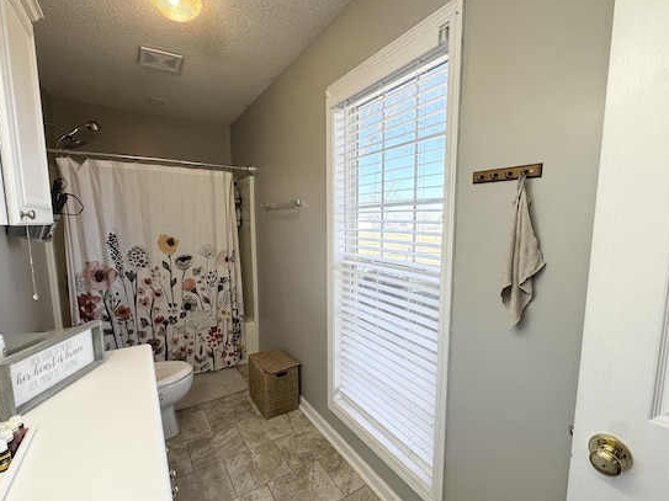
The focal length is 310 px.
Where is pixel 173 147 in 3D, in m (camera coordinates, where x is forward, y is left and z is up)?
(3.27, 1.60, 1.03)

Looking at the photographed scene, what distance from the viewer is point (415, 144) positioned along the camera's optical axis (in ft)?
4.31

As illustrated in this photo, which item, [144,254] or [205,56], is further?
[144,254]

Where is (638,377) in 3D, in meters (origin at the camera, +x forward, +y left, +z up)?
(0.54, -0.56, -0.23)

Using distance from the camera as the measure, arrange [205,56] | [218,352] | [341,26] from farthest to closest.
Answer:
[218,352], [205,56], [341,26]

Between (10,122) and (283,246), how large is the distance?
1.61 metres

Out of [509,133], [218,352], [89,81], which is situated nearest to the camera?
[509,133]

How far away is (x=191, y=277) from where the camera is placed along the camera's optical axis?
9.45ft

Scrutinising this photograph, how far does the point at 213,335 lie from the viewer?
9.83 ft

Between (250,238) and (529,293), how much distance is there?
2592 mm

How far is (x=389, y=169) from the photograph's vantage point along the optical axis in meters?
1.46

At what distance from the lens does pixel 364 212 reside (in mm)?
1646

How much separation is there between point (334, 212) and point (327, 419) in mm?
1323

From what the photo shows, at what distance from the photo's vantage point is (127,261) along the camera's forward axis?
2.66 metres

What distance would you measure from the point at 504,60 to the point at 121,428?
1.56 metres

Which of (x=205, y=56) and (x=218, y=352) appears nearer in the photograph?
(x=205, y=56)

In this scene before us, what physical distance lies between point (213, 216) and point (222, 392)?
1.54 meters

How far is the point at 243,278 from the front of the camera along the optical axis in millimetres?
3390

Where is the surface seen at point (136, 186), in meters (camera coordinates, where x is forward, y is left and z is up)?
(2.64, 1.59, 0.51)

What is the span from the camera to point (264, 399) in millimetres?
2183

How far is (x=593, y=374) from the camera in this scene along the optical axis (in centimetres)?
61

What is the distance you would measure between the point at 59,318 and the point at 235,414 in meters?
1.43

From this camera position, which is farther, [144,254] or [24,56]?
[144,254]
